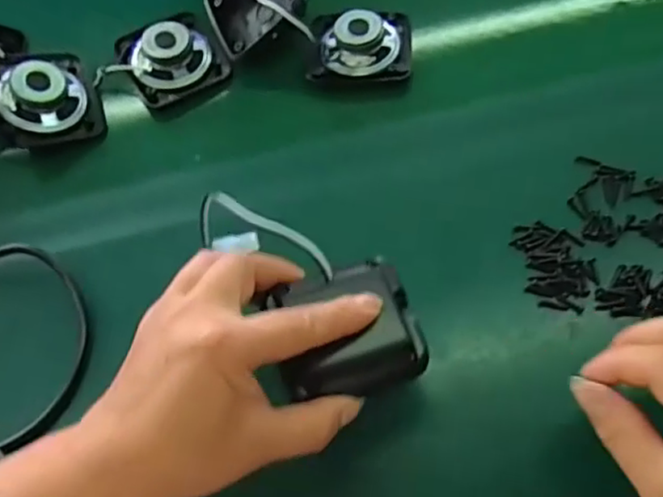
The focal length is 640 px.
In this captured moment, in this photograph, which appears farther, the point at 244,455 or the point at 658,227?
the point at 658,227

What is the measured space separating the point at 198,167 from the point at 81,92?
100 mm

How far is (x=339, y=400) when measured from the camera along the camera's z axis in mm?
290

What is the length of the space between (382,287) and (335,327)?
0.04m

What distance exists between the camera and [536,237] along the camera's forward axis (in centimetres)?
37.8

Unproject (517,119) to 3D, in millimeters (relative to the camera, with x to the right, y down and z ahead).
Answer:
(136, -93, 465)

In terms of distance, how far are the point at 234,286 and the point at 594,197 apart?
0.760 feet

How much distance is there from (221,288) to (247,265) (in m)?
0.02

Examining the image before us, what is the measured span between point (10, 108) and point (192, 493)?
0.31 metres

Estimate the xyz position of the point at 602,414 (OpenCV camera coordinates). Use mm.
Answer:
(119, 73, 267)

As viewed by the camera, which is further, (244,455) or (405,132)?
(405,132)

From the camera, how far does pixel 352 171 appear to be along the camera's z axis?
0.46 metres

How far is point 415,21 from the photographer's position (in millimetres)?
1100

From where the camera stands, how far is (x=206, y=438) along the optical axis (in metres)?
0.26

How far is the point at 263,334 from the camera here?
0.27 meters

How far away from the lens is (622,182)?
39.0cm

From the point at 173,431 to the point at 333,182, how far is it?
0.24 m

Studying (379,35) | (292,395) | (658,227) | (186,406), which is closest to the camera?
(186,406)

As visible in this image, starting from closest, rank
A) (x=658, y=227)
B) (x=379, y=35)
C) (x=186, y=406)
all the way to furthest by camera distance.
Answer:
(x=186, y=406), (x=658, y=227), (x=379, y=35)

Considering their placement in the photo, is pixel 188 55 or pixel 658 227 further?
pixel 188 55

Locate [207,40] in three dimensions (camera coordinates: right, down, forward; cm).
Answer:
(-8.7, -14.7, 48.1)

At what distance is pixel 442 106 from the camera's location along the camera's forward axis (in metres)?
0.47

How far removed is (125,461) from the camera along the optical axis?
248 mm
